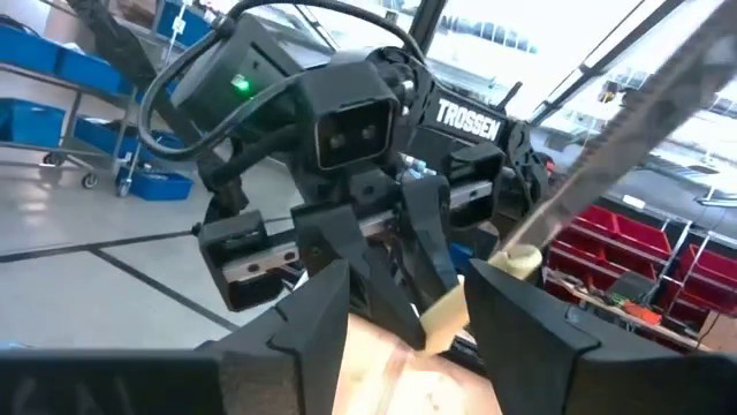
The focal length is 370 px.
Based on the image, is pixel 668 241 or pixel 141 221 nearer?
pixel 141 221

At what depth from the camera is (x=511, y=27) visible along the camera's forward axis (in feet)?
11.674

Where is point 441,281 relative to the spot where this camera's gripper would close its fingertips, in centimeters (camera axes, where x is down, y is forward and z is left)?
(1.5, 6.1, -2.2)

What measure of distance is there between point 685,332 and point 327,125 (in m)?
3.366

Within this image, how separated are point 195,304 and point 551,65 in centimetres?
377.8

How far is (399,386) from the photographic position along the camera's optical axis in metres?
0.487

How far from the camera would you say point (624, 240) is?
3.787 metres

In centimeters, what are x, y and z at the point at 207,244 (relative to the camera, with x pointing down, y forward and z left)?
(1.9, 19.0, 8.3)

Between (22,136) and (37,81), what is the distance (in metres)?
0.541

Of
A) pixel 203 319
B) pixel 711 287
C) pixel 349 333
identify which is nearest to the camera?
pixel 349 333

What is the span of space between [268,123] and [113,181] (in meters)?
3.579

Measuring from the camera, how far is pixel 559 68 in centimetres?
366.9

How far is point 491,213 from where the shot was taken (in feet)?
0.843

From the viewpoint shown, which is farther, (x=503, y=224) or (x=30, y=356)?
(x=503, y=224)

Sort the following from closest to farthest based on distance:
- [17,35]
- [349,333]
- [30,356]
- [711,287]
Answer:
1. [30,356]
2. [349,333]
3. [17,35]
4. [711,287]

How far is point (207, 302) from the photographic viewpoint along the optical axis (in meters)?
2.085

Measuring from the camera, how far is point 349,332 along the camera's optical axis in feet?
1.912

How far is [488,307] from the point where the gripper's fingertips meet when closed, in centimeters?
2.8

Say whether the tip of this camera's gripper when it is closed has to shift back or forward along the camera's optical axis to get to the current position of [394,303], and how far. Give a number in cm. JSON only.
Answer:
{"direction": "forward", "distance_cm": 5.4}

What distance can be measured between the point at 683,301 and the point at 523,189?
4.547 meters

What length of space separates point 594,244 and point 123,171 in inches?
179.37

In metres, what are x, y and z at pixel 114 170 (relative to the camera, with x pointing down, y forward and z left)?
(-0.319, 3.053, 2.120)

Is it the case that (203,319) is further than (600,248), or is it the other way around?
(600,248)

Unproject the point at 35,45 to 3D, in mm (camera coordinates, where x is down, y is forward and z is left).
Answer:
(-998, 2255, 2054)

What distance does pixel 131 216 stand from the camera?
280.8 centimetres

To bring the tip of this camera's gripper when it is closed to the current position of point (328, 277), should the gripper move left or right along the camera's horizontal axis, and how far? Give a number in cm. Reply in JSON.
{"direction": "left", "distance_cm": 2.1}

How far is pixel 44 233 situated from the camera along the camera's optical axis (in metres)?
2.069
